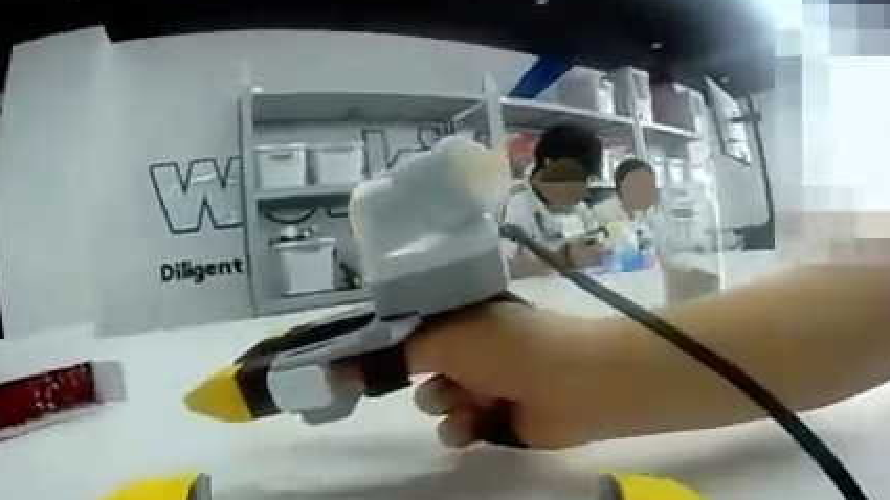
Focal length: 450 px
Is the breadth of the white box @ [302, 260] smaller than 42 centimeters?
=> Yes
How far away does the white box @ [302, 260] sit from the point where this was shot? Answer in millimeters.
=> About 2123 millimeters
